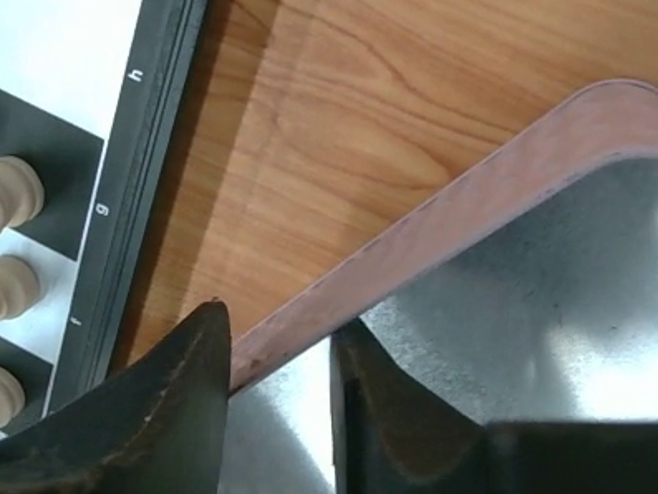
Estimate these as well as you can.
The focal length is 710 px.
<question>For this image, is the camera closer to pixel (199, 463) or not, when compared with pixel (27, 287)? Return a boolean.</question>
<answer>true</answer>
<question>Which of the two, pixel (428, 19) or pixel (440, 367), is further from the camera?</question>
<answer>pixel (440, 367)</answer>
<question>What distance separates pixel (199, 463) from pixel (428, 19) (millimeters)?</question>
<answer>101 mm</answer>
<question>What distance is pixel (469, 363) from the camera at (millimeters)?</question>
<answer>177 mm</answer>
<question>What's the distance from my viewpoint to pixel (358, 50) (millimeters)?</question>
<answer>159 mm</answer>
